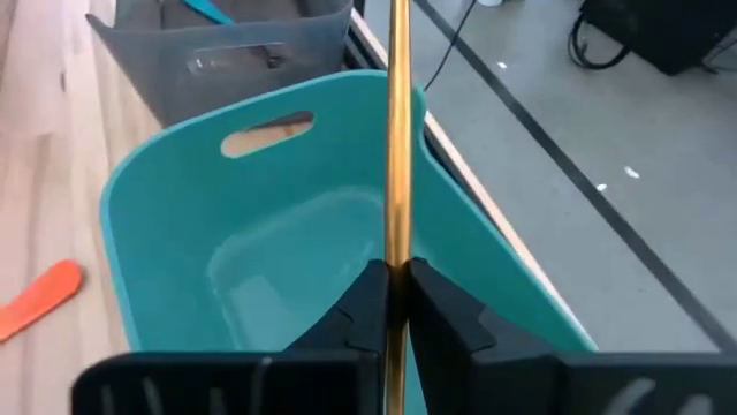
Q1. Would the left arm have the shorter reach to the orange handle, if arms stood at the photo's left and right edges?
A1. Yes

Q2. If the orange handle swapped spots with whatever lies at the centre of the frame, would the orange handle head right or left?
A2. Right

